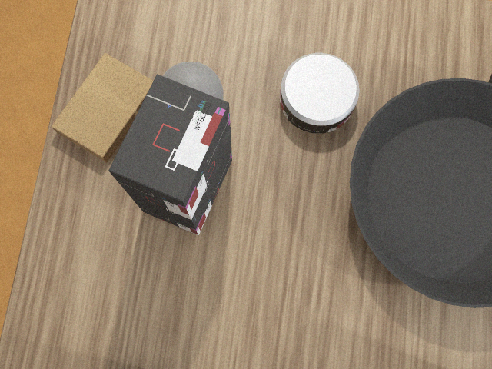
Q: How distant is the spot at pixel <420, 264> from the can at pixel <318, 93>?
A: about 211 millimeters
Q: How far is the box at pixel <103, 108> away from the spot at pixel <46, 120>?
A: about 1060 millimeters
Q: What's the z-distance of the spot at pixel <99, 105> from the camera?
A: about 629 millimeters
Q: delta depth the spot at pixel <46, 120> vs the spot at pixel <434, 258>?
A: about 997 millimeters
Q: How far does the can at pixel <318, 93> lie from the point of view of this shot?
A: about 620 millimeters
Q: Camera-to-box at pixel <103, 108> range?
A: about 629 millimeters
